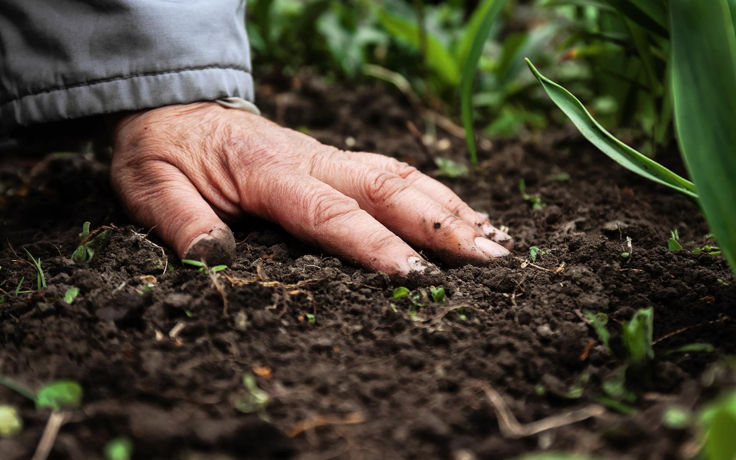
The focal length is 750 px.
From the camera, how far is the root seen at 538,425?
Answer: Approx. 26.8 cm.
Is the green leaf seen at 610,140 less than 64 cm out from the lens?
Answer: Yes.
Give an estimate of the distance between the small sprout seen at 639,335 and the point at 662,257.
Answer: Approx. 8.3 cm.
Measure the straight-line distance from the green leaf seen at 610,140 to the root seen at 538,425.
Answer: Approx. 13.9 cm.
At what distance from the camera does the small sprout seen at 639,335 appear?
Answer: Approx. 29.0 cm.
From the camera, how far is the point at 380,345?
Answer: Approx. 31.0 cm.
